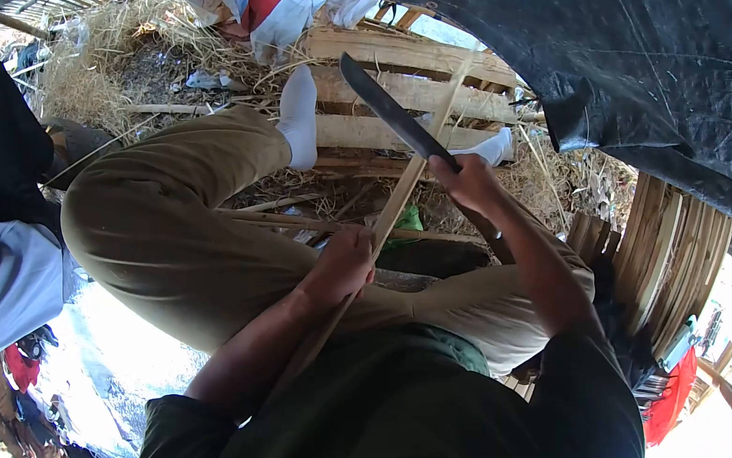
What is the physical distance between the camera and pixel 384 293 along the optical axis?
17.98 inches

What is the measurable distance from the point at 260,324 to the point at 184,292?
0.100 meters

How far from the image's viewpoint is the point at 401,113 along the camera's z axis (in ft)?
1.461

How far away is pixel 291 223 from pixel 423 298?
463mm

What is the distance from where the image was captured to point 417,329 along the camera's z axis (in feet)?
1.273

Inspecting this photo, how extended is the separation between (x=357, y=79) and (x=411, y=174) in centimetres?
18.2

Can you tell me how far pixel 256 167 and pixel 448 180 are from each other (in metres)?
0.334

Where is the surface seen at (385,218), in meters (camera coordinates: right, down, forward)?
(0.029, -0.016, 0.420)

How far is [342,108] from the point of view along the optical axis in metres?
0.786

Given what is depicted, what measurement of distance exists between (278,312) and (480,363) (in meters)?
0.333

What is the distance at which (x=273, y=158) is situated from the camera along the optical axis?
523 mm

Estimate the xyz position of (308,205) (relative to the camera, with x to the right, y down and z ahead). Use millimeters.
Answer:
(-201, -81, 988)

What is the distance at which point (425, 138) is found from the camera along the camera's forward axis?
45.6cm

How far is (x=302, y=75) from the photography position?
593 mm

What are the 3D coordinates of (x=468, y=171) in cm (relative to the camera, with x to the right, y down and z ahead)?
(16.2, -9.0, 43.3)

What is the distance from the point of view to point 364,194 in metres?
1.037

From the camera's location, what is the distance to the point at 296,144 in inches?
22.40

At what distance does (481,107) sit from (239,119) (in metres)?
0.625
